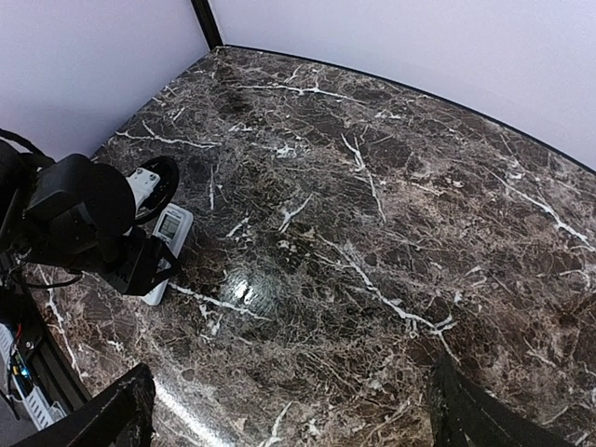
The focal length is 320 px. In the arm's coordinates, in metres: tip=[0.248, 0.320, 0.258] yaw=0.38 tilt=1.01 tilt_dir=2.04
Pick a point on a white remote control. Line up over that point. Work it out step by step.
White remote control: at (174, 221)
Where the gripper would land: (324, 396)
Error right in the image: about -0.187 m
Error up in the image: about 0.212 m
Image right, in the arm's axes = (cos(yaw), sin(yaw)) = (cos(0.38), sin(0.38)) = (0.929, 0.371)
Image up, in the arm's axes = (-sin(yaw), cos(yaw)) = (-0.371, 0.929)
Move = error right * image right + error up * image up = -0.187 * (0.929, 0.371) + 0.212 * (-0.371, 0.929) = (-0.252, 0.128) m
Goal = tip + move = (0.248, 0.320) + (-0.252, 0.128) = (-0.004, 0.448) m
Distance to move = sqrt((-0.252)^2 + 0.128^2) = 0.283 m
Lined up already (within 0.02 m)? 0.283 >= 0.02, so no
